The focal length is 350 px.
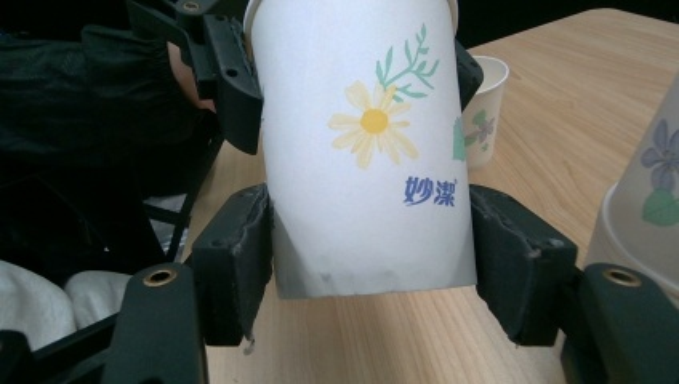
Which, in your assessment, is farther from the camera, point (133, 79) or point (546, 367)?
point (133, 79)

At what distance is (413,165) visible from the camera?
79mm

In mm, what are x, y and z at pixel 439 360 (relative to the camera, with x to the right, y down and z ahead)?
(58, 98, 200)

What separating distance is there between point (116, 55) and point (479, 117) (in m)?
0.265

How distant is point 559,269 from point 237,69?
0.335ft

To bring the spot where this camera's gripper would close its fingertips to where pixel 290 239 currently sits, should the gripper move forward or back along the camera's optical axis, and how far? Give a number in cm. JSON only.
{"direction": "back", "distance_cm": 2.9}

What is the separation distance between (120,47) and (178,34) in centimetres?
14.3

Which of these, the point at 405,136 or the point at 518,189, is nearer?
the point at 405,136

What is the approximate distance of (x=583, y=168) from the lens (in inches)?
11.00

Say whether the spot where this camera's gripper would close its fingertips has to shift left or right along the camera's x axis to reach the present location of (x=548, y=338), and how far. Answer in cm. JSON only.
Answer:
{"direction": "right", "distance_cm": 3.5}

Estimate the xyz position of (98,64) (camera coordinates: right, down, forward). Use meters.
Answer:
(-0.161, -0.085, 0.232)

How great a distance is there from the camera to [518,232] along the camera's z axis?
7.2 centimetres

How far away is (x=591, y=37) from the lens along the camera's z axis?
0.436 metres

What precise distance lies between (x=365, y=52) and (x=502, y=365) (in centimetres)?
19.0

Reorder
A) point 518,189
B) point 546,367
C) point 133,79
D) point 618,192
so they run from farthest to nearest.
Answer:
point 518,189 > point 133,79 > point 546,367 > point 618,192

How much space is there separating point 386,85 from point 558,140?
0.303 metres

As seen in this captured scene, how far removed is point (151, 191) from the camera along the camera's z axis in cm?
149.1

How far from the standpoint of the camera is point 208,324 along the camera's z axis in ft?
0.223

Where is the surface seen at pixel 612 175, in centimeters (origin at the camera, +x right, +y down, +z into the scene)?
(21.2, -1.3, 26.7)

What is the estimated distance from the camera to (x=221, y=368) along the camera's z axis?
0.232 meters

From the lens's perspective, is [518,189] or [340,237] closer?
[340,237]

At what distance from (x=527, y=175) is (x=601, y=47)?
0.254 meters

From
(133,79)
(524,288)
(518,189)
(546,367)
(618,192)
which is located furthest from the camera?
(518,189)

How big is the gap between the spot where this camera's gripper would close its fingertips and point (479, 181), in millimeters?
220

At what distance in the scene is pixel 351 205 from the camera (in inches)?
3.08

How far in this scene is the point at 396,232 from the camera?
0.077 metres

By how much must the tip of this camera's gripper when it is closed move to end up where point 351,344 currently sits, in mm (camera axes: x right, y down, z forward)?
(-1, 91, 109)
